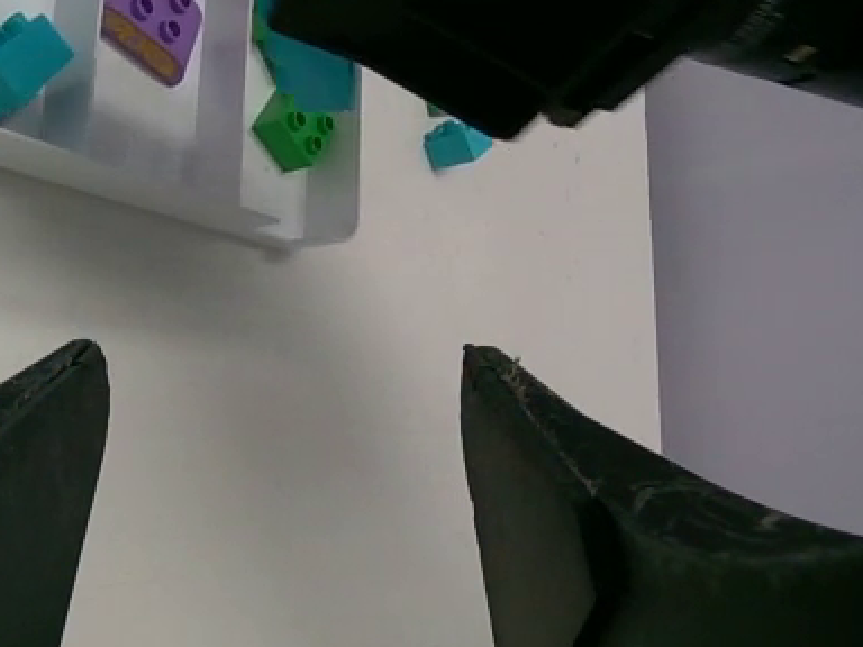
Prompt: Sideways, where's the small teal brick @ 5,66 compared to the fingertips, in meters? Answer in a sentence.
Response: The horizontal offset in the image from the tool tip to the small teal brick @ 5,66 is 0.10 m left.

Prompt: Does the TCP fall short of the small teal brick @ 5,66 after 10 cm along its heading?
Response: yes

